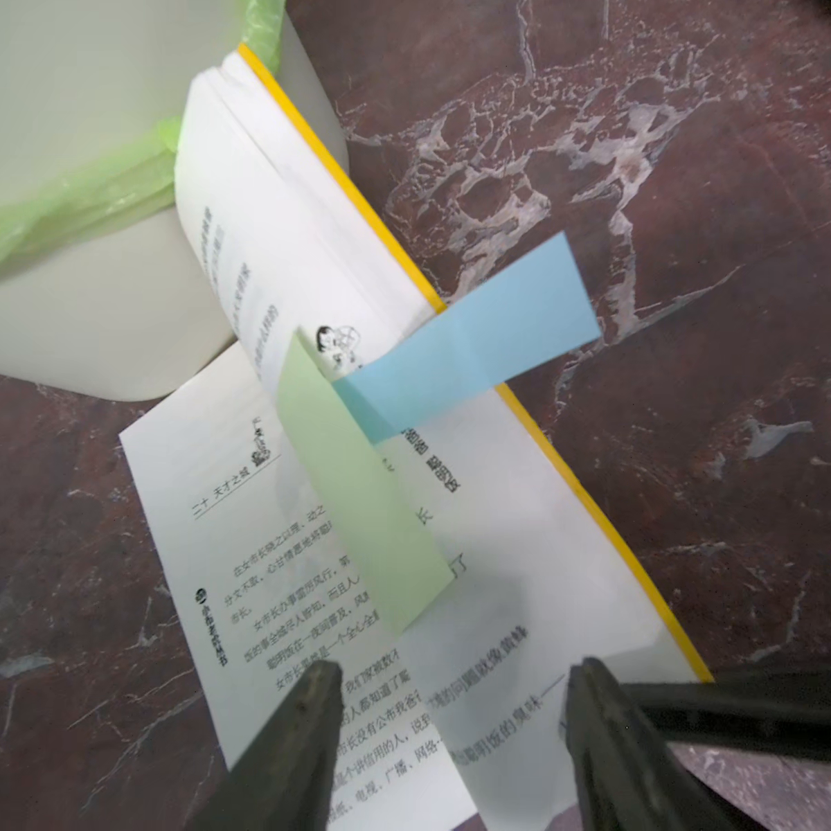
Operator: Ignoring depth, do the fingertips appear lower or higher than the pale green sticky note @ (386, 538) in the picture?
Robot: Lower.
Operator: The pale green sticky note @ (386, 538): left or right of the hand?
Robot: Left.
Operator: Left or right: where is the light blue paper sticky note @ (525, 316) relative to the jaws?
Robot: Right.
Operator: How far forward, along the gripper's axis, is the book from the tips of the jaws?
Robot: Around 1.3 cm.
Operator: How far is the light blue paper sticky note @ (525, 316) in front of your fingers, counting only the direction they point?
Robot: Around 2.8 cm.
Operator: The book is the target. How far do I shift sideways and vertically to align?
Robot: 0.0 cm to the left, 4.6 cm down.
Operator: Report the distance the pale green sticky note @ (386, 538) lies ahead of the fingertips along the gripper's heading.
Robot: Around 3.8 cm.
